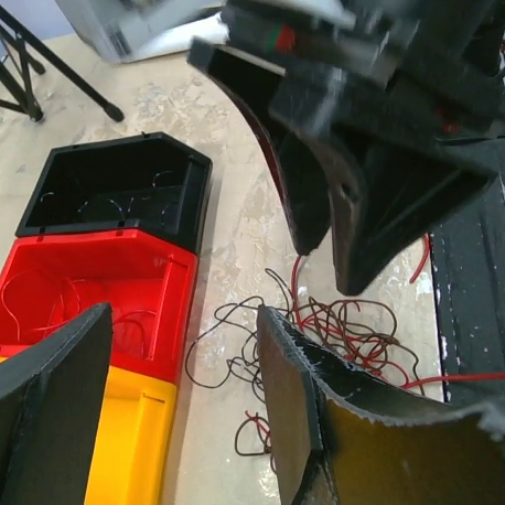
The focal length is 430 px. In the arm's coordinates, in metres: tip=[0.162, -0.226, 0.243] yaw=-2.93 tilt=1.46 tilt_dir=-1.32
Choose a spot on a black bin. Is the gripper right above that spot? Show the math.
Black bin: pixel (144, 182)
Going straight down, the gripper lands at: (293, 438)
Gap right in the image ≈ -0.135 m
Gap up in the image ≈ 0.280 m
Image right, in the arm's axes = (cos(yaw), sin(yaw)) = (cos(-2.93), sin(-2.93)) = (-0.978, -0.210)
Image up, in the arm's axes = (-sin(yaw), cos(yaw)) = (0.210, -0.978)
Move = gap right × image right + gap up × image up = -0.135 × (-0.978, -0.210) + 0.280 × (0.210, -0.978) = (0.191, -0.245) m
New position = tip + move = (0.162, -0.226) + (0.191, -0.245) = (0.353, -0.471) m
Distance to move = √(0.191² + (-0.245)²) = 0.311 m
Lined up (within 0.02 m)? 0.311 ≥ 0.02, so no
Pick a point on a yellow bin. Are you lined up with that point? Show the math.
Yellow bin: pixel (149, 406)
Going straight down, the gripper lands at: (293, 438)
Gap right in the image ≈ -0.103 m
Gap up in the image ≈ 0.022 m
Image right, in the arm's axes = (cos(yaw), sin(yaw)) = (cos(-2.93), sin(-2.93)) = (-0.978, -0.210)
Image up, in the arm's axes = (-sin(yaw), cos(yaw)) = (0.210, -0.978)
Move = gap right × image right + gap up × image up = -0.103 × (-0.978, -0.210) + 0.022 × (0.210, -0.978) = (0.105, 0.000) m
New position = tip + move = (0.162, -0.226) + (0.105, 0.000) = (0.267, -0.226) m
Distance to move = √(0.105² + 0.000²) = 0.105 m
Lined up (within 0.02 m)? 0.105 ≥ 0.02, so no
